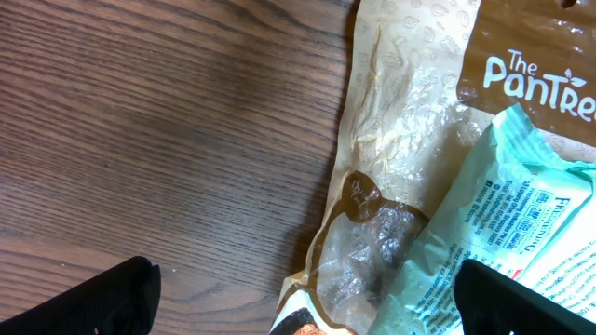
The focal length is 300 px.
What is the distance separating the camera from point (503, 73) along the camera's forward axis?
0.370 feet

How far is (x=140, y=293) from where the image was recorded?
0.088 m

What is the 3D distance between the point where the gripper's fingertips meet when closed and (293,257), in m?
0.081

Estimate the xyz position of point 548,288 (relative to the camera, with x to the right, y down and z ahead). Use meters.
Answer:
(0.086, 0.041, 0.103)

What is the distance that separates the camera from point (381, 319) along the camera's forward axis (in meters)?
0.131

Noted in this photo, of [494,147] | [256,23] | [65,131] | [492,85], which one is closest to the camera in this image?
[494,147]

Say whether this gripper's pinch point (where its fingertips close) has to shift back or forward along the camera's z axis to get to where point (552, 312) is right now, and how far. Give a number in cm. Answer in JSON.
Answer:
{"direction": "back", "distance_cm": 3.3}

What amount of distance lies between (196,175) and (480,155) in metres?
0.129

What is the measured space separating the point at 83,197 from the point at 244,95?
10.9 cm

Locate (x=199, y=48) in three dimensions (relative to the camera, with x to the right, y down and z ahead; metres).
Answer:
(-0.045, -0.054, 0.137)

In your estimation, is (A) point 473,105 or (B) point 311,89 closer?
(A) point 473,105

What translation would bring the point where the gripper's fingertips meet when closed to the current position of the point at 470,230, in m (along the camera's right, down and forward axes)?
(0.058, -0.013, 0.005)

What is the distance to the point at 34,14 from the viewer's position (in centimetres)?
13.5

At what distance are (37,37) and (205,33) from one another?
0.079 metres

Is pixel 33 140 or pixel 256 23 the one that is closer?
pixel 256 23

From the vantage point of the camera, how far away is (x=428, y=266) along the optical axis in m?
0.116

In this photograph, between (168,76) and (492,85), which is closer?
(492,85)

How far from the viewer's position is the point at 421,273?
118 millimetres

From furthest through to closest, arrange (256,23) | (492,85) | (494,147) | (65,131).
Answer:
(65,131) > (256,23) > (492,85) > (494,147)

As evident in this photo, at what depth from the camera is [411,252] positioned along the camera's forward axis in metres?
0.125

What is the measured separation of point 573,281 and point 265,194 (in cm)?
12.7

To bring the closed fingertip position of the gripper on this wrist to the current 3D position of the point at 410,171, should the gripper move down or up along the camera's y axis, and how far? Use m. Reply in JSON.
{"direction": "up", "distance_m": 0.032}

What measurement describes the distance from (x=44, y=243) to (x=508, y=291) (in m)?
0.229

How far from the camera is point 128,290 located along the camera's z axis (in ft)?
0.270

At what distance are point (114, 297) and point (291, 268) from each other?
11.2 cm

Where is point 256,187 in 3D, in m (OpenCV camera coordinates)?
(-0.022, 0.010, 0.160)

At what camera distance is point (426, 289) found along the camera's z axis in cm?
11.6
